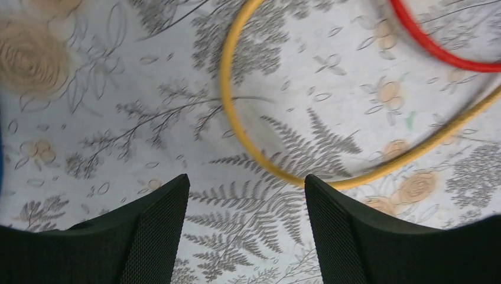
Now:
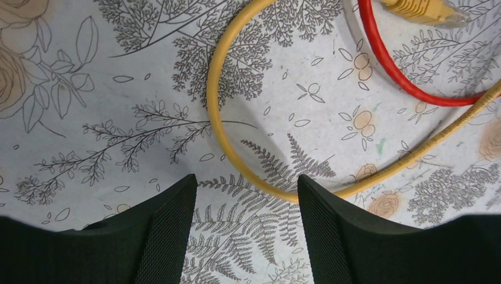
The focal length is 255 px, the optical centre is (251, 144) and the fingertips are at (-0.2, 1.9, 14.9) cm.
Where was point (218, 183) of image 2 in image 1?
[240, 159]
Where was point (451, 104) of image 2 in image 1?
[493, 69]
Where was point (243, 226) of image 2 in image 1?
[267, 204]
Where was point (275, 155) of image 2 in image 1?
[296, 131]
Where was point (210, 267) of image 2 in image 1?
[236, 244]
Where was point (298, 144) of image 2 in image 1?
[320, 119]
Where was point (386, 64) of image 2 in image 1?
[412, 29]
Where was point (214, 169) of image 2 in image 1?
[236, 145]
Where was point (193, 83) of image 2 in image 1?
[211, 61]
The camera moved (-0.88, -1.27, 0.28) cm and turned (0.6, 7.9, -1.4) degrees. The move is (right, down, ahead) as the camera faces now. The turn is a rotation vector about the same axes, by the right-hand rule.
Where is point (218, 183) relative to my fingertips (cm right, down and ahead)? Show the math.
Match in image 1: (240, 159)
Lens distortion: small
Corrected for the turn = (240, 159) rotated by (-0.6, -7.9, 1.4) degrees = (204, 161)
Disparity in y = 161 - 183 = -22 px
Pixels from centre = 161 - 144 = 17 px
Depth = (focal length * move down - pixels from centre * move ahead) / disparity = (255 * (-1.27) - 17 * 0.28) / (-22) = (-323.85 - 4.76) / (-22) = -328.61 / (-22) = 14.9 cm
Right of the camera = (x - centre x) * depth / focal length = (218 - 251) * 14.9 / 255 = -1.9 cm
Down from the camera = (y - centre y) * depth / focal length = (183 - 144) * 14.9 / 255 = 2.3 cm
Offset = (right, down, depth) - fingertips = (-1.9, 2.3, 14.9) - (-0.2, 1.9, 14.9) = (-1.7, 0.4, 0.0) cm
Would the fingertips close on that exact spot? yes
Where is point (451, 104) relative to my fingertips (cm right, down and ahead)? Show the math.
Match in image 1: (493, 69)
Lens distortion: small
Corrected for the turn = (493, 69) rotated by (-0.6, -7.9, 1.4) degrees = (435, 85)
Disparity in y = 85 - 104 = -19 px
Pixels from centre = 85 - 144 = -59 px
Depth = (focal length * move down - pixels from centre * move ahead) / disparity = (255 * (-1.27) - (-59) * 0.28) / (-19) = (-323.85 - (-16.52)) / (-19) = -307.33 / (-19) = 16.2 cm
Right of the camera ≈ 12.9 cm
Down from the camera ≈ -2.6 cm
Offset = (right, down, depth) - fingertips = (12.9, -2.6, 16.2) - (-0.2, 1.9, 14.9) = (13.1, -4.5, 1.3) cm
Would the fingertips close on that exact spot? no
